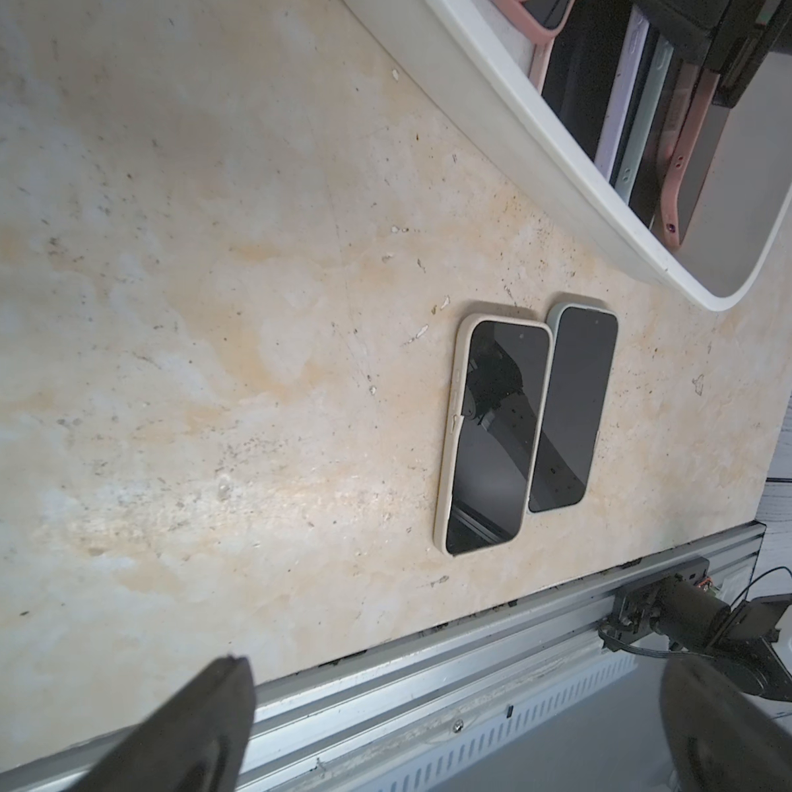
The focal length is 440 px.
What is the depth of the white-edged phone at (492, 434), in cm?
27.5
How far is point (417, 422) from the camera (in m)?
0.264
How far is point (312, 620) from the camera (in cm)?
25.2
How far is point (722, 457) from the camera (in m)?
0.538
